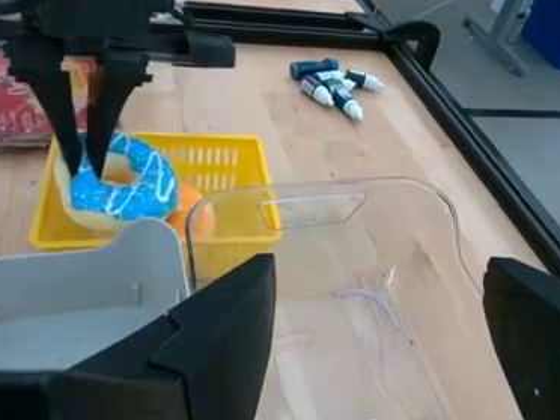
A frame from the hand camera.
Which side of the jaws is the basket at x=219, y=163 on in the picture, left or right?
=> left
Does the doughnut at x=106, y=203 fall outside a 4.3 in radius around the gripper's fingertips? True or false?
=> true
Advancing 5 in: do the gripper fingertips pass the basket at x=219, y=163? True or false?
=> false
